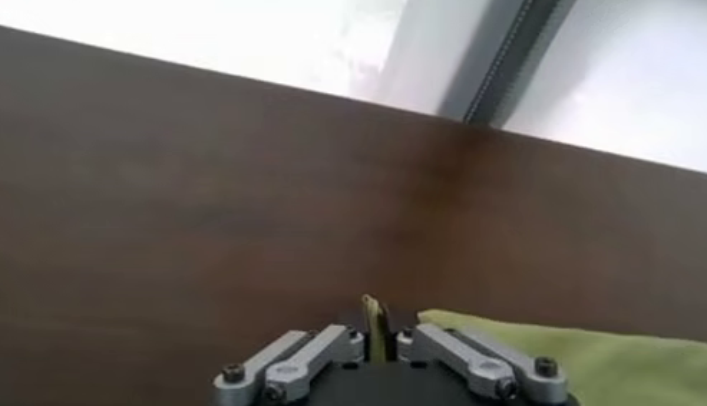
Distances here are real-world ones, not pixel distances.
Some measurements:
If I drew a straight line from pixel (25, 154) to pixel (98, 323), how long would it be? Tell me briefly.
It's about 10.7 centimetres.
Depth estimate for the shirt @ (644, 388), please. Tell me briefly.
That's 23.8 centimetres.
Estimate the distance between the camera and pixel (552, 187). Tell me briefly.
Estimated at 34.1 centimetres.
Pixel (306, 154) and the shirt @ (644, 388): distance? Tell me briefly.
It comes to 22.6 centimetres.
